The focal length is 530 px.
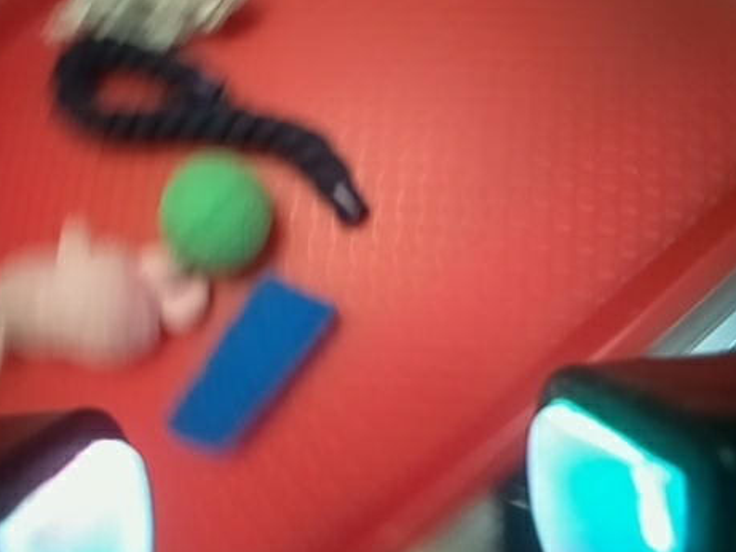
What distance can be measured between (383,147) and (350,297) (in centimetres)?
6.2

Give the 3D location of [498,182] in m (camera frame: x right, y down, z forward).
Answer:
(0.052, -0.037, 0.208)

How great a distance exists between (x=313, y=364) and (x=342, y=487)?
4.6 centimetres

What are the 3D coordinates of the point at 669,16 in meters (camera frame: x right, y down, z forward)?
(0.125, -0.106, 0.209)

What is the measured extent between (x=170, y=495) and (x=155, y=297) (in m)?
0.08

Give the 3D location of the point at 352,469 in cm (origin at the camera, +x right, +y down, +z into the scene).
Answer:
(-0.6, 7.2, 19.6)

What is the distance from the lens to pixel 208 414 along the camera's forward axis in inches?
7.88

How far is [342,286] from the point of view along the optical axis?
0.21 metres

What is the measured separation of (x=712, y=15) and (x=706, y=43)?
14 millimetres

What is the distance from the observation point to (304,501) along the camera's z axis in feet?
0.65

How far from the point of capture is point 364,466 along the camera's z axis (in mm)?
196

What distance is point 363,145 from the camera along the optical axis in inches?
8.43

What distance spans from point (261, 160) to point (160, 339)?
8.5 cm

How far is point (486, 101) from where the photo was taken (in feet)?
0.69

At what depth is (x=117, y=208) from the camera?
22.2 centimetres

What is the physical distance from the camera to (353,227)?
0.21 meters

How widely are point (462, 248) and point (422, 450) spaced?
7.7cm

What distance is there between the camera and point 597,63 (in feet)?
0.69
